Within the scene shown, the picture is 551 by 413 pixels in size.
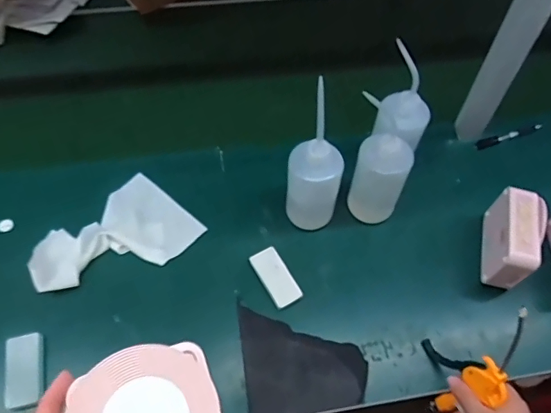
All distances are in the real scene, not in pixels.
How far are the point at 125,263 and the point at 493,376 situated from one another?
20.35 inches

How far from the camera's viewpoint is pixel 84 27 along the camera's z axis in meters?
0.98

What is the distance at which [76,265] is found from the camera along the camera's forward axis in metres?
0.69

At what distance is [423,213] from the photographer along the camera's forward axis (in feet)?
2.48

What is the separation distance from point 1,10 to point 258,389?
852 mm

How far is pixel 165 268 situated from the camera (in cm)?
70.2

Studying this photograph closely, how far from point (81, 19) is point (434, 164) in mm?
747

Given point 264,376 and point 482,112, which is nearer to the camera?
point 264,376

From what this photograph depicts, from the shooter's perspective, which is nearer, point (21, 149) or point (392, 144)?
point (392, 144)

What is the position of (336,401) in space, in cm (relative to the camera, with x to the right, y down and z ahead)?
(8.0, 25.6, 61.8)

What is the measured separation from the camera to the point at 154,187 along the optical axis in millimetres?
780

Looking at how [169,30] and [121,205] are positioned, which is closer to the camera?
[121,205]

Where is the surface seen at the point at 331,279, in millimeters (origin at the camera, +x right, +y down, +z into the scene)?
(84, 109, 700)

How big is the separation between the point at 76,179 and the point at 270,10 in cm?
50.8

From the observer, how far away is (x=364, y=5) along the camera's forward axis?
33.33 inches

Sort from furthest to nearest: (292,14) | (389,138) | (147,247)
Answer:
(292,14) → (147,247) → (389,138)

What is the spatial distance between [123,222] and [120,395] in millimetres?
434

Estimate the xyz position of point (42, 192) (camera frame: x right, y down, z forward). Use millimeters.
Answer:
(-367, -22, 768)

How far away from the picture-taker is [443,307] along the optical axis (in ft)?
2.25

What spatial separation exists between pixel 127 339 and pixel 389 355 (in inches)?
14.15

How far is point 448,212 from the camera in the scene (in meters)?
0.76

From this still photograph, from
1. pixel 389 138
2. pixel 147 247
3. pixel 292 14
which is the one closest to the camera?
pixel 389 138

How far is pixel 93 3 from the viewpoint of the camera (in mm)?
977
